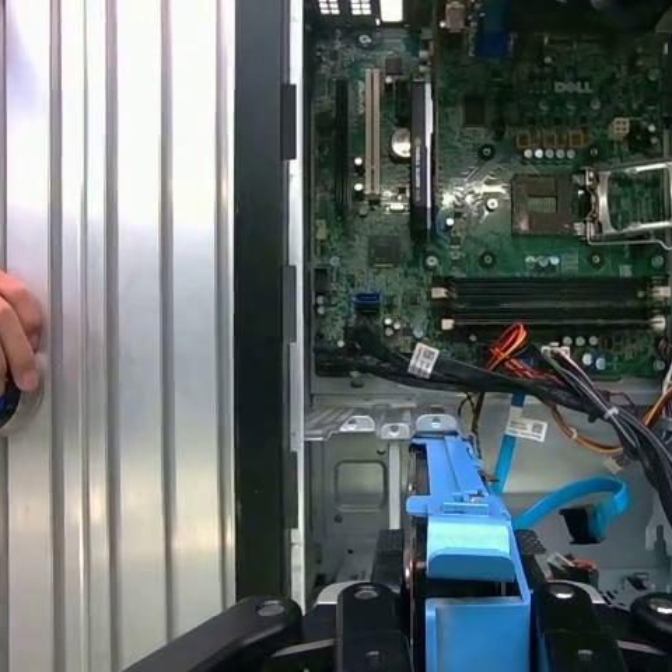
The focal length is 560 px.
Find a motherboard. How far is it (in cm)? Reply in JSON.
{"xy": [457, 139], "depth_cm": 38.6}
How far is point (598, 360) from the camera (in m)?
0.38
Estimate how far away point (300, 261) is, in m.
0.23
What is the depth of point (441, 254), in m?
0.38
